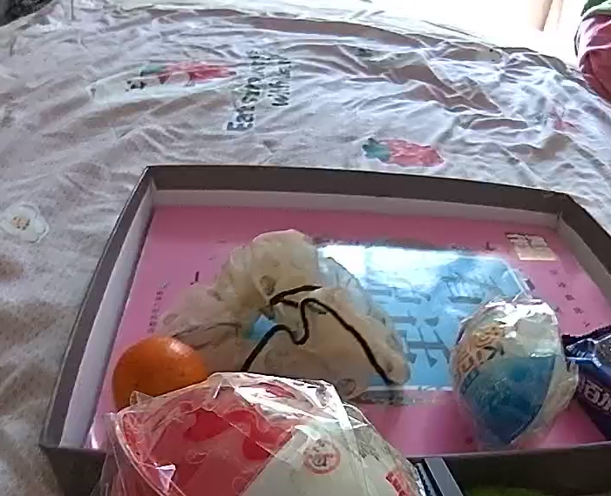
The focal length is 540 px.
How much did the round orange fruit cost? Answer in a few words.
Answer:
Can't tell from the photo
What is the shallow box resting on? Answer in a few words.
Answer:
A wrinkled, pale printed sheet
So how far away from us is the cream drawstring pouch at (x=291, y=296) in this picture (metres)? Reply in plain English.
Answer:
As far as I can tell, the cream drawstring pouch at (x=291, y=296) is 0.205 m from the camera.
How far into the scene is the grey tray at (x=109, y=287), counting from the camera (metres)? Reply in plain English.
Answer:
In this image, the depth of the grey tray at (x=109, y=287) is roughly 0.246 m.
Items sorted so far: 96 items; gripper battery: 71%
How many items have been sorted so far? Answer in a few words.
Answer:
96 items
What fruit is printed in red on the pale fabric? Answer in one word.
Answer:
Strawberry
